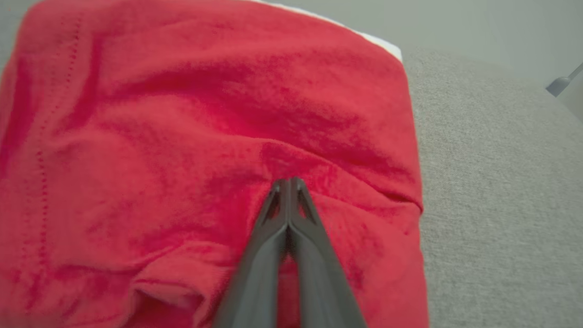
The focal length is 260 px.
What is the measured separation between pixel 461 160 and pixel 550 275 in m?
0.08

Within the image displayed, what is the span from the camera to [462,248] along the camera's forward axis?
0.13 m

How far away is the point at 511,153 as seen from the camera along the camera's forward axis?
19.1cm

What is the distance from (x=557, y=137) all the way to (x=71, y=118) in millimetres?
336

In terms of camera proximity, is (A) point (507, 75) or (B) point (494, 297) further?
(A) point (507, 75)

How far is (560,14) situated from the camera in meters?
0.56

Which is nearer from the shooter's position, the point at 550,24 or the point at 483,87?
the point at 483,87

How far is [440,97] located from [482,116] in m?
0.04

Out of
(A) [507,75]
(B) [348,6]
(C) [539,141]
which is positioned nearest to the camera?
(C) [539,141]

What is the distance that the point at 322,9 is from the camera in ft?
1.83

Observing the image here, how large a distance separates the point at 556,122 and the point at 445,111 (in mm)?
130

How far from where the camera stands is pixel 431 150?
6.85 inches

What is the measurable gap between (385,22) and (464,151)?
52.0cm

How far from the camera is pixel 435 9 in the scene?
0.56 metres

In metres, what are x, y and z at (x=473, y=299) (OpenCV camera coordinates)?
(0.083, 0.062, 0.119)

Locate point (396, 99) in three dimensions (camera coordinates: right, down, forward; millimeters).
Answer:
(49, -30, 123)

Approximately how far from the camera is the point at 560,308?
0.411ft

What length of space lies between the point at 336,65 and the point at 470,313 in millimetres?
123

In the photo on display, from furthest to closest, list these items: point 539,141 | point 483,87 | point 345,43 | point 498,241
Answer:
1. point 483,87
2. point 539,141
3. point 498,241
4. point 345,43

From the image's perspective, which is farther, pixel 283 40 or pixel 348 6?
pixel 348 6

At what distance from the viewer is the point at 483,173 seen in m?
0.17

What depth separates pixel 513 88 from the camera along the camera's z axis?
26.5 cm

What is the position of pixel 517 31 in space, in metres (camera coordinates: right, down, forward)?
(0.513, -0.301, 0.591)
